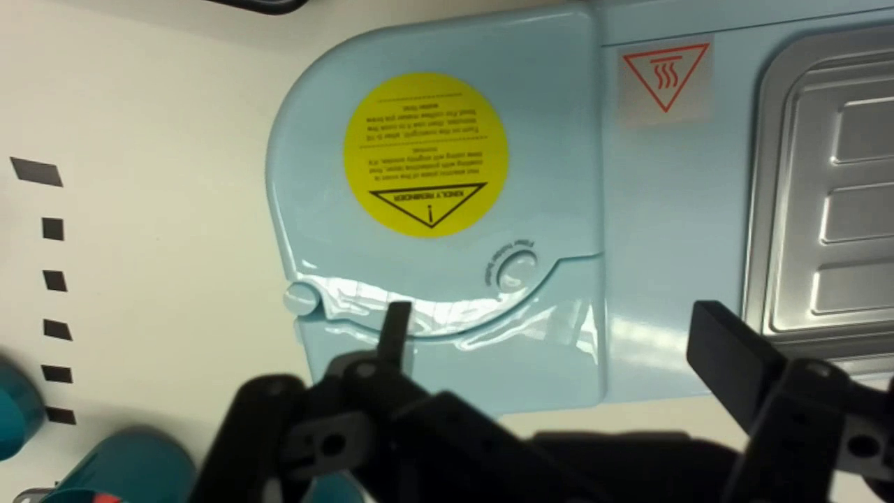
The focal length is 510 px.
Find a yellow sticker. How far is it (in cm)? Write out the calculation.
Location: (425, 154)
Endpoints: (343, 155), (508, 155)
Size in pixels = 508 - 343 = 165 px
True size ≈ 6.4 cm
Depth = focal length * true size / size in pixels = 510 * 6.4 / 165 = 19.8 cm
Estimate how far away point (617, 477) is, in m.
0.086
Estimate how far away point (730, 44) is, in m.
0.189
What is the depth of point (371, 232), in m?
0.211
